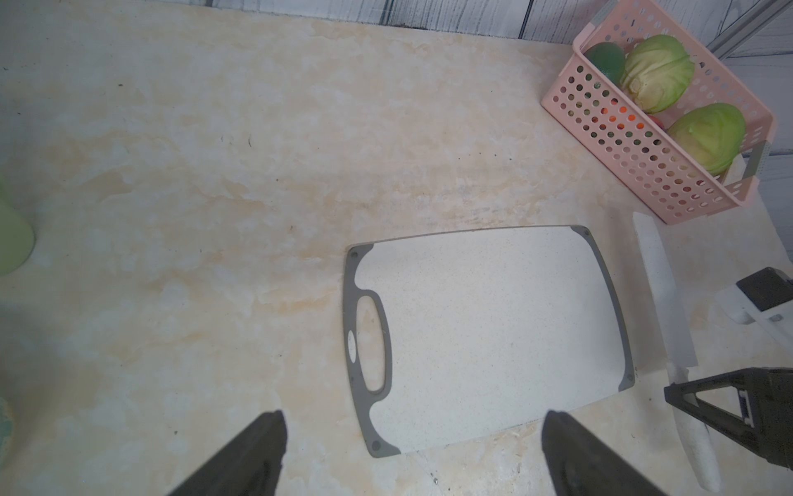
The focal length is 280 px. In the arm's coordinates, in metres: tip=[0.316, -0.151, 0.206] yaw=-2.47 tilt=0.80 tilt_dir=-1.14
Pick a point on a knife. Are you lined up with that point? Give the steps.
Knife: at (663, 292)
Going straight down, the gripper lands at: (357, 371)
Gap right in the picture ≈ 0.352 m
Gap up in the picture ≈ 0.077 m
Picture right, in the arm's axes = (cos(yaw), sin(yaw)) = (cos(-2.47), sin(-2.47)) = (-0.783, -0.622)
Picture up, in the arm's axes = (-sin(yaw), cos(yaw)) = (0.622, -0.783)
Move = gap right * picture right + gap up * picture up = 0.352 * (-0.783, -0.622) + 0.077 * (0.622, -0.783) = (-0.228, -0.279) m
New position = tip + move = (0.316, -0.151) + (-0.228, -0.279) = (0.088, -0.430) m
Length of the move = sqrt((-0.228)^2 + (-0.279)^2) = 0.360 m
Lined up (within 0.02 m)? 0.360 >= 0.02, so no
